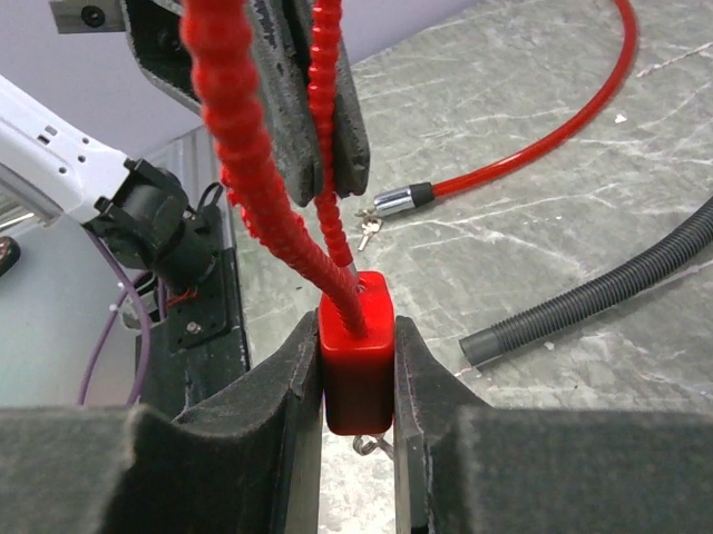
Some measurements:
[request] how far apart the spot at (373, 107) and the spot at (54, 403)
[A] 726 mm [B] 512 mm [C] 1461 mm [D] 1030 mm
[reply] [B] 512 mm
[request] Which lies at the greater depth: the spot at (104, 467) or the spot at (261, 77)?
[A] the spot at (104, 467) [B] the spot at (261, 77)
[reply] [B] the spot at (261, 77)
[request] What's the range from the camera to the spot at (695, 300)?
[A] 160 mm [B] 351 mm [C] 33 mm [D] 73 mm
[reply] [B] 351 mm
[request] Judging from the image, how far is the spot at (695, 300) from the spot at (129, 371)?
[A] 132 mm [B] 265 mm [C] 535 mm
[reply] [C] 535 mm
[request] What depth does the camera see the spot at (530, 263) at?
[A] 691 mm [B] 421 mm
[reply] [B] 421 mm
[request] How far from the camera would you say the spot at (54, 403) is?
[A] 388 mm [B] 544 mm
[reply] [B] 544 mm
